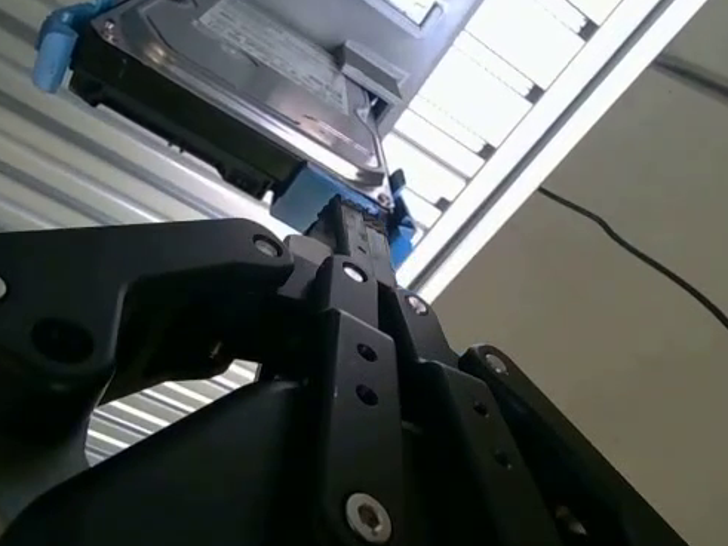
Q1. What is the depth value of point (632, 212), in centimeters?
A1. It's about 93.3 centimeters away.

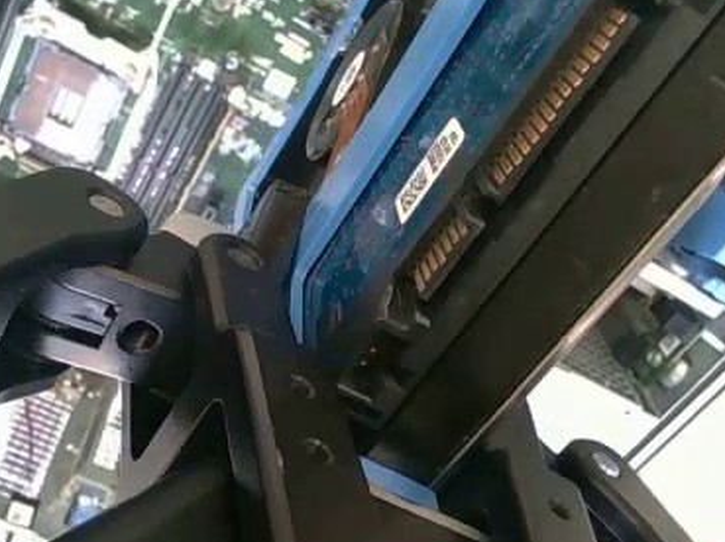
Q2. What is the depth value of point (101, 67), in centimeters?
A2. It's about 40.8 centimeters away.

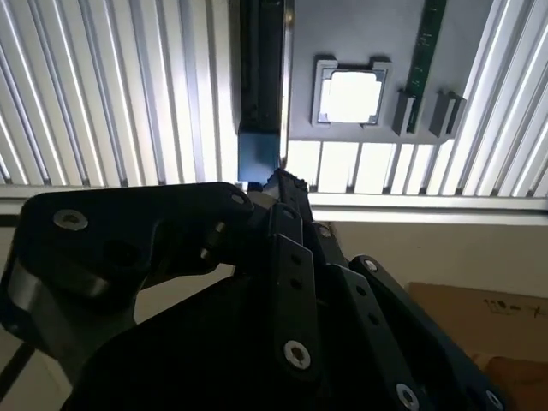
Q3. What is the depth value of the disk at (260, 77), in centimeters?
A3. It's about 15.0 centimeters away.

